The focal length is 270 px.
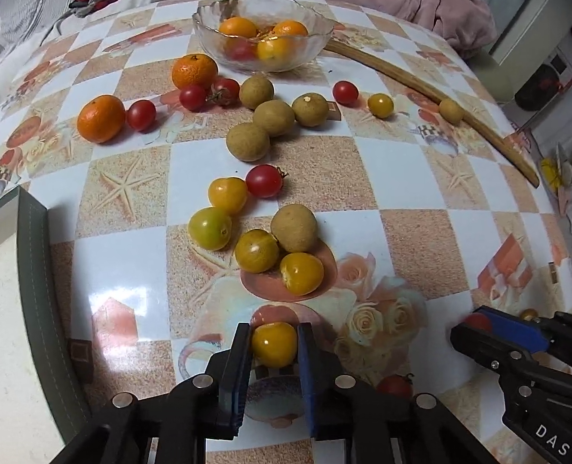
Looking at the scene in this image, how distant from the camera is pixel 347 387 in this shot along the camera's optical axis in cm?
6.9

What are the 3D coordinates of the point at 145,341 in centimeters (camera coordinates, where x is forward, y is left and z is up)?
(11.5, 7.3, -5.5)

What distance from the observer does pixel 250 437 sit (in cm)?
10.4

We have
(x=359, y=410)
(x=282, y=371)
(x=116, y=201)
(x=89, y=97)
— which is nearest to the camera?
(x=359, y=410)

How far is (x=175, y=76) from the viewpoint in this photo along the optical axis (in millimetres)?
169

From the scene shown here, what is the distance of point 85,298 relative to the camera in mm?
117

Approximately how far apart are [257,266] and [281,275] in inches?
0.72

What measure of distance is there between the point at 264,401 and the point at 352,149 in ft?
0.57

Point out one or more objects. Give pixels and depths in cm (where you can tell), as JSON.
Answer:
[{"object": "long curved wooden stick", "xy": [422, 85], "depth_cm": 23.8}, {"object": "green-edged box", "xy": [36, 270]}, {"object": "yellow cherry tomato", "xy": [274, 349], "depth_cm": 10.2}, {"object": "glass bowl", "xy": [203, 29]}]

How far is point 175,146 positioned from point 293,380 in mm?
163

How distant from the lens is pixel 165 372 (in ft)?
0.36

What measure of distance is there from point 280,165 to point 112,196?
112mm

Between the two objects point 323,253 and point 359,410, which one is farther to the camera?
point 323,253

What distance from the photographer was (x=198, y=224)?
126 millimetres

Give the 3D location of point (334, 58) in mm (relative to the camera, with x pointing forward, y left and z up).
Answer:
(240, -53, 189)

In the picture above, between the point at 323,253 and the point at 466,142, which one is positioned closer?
the point at 323,253

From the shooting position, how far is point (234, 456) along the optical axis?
0.321 ft

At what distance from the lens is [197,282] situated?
13.2cm
